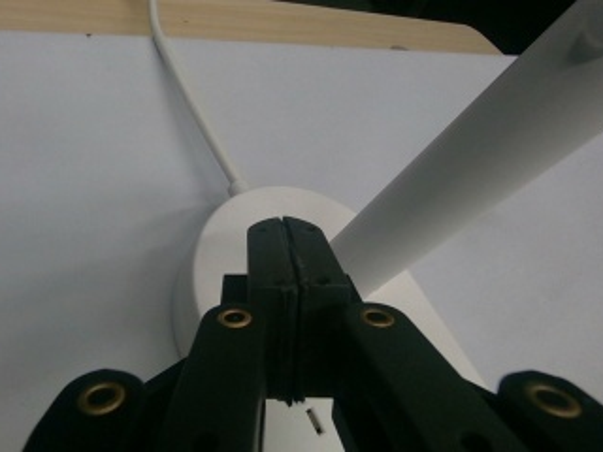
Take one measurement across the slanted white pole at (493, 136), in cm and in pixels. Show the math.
True size: about 2.1 cm
Edge pixels: (466, 109), (533, 178)
Size in the image = sqrt((533 - 466)^2 + (178 - 109)^2) = 96 px
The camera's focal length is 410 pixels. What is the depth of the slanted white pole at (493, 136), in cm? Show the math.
Depth = focal length * true size / size in the image = 410 * 2.1 / 96 = 9.0 cm
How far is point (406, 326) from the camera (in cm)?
6.8
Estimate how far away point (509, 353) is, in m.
0.220
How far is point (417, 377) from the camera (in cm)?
5.7
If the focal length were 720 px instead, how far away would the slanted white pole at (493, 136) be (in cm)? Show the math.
Depth = focal length * true size / size in the image = 720 * 2.1 / 96 = 15.8 cm
